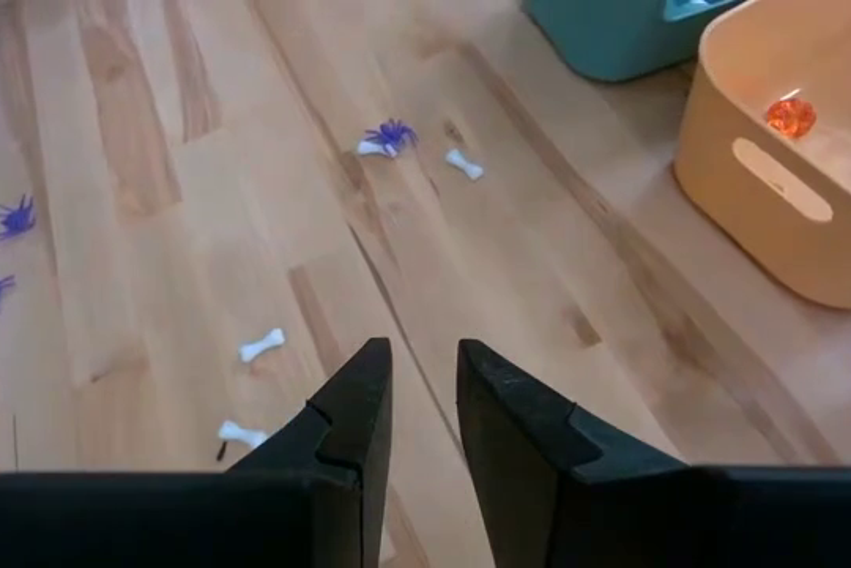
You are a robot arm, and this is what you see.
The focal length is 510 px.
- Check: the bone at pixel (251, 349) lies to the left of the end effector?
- yep
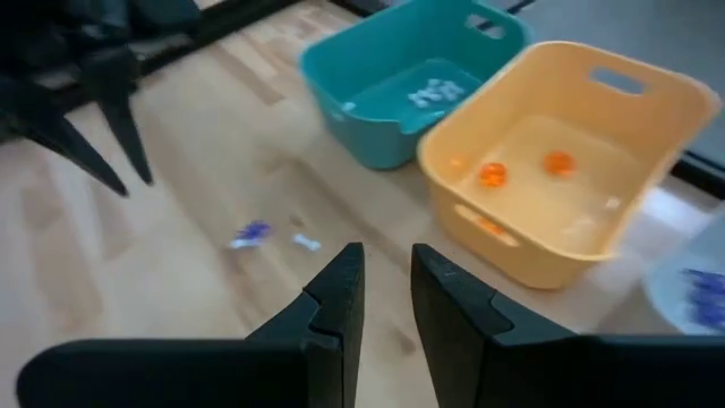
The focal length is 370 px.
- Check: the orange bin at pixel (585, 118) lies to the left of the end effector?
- nope
